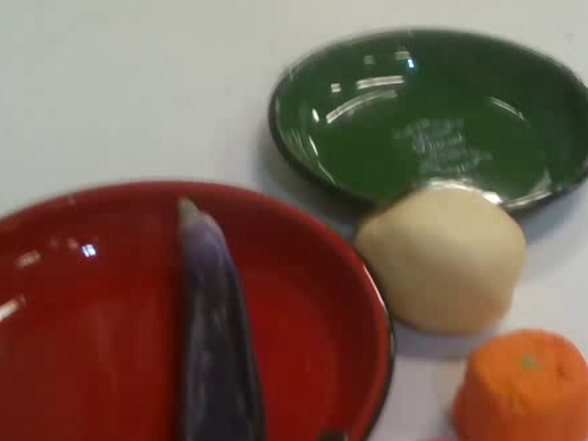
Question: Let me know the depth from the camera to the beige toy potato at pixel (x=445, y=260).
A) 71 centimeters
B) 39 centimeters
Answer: B

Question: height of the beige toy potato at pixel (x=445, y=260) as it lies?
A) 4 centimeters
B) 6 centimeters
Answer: B

